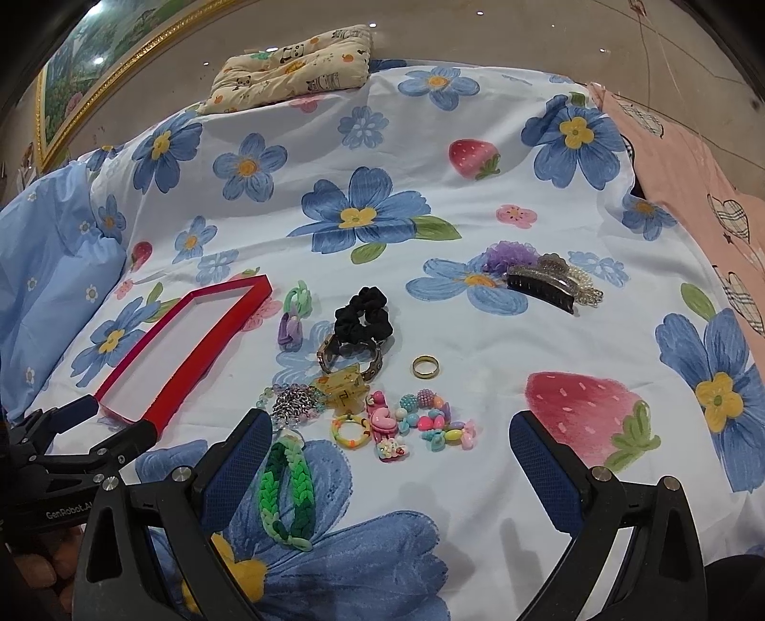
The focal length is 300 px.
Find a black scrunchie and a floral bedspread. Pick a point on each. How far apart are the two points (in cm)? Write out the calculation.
Black scrunchie: at (370, 300), depth ~ 31.1 cm
Floral bedspread: at (388, 184), depth ~ 57.9 cm
Offset in the image plane ~ 28.0 cm
Depth offset = 57.9 - 31.1 = 26.8 cm
Distance = sqrt(offset in the image plane**2 + depth offset**2) = sqrt(28.0**2 + 26.8**2) = 38.8 cm
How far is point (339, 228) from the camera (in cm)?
54.3
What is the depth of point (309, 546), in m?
0.132
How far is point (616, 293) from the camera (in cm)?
31.2
